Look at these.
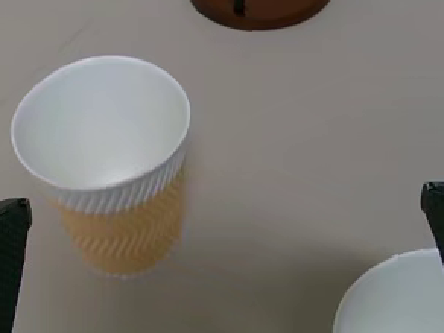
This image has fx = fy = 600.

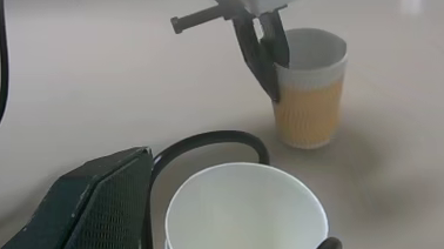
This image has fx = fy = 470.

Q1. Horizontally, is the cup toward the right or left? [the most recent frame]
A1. Right.

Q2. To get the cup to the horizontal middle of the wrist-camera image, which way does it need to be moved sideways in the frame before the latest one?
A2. Right.

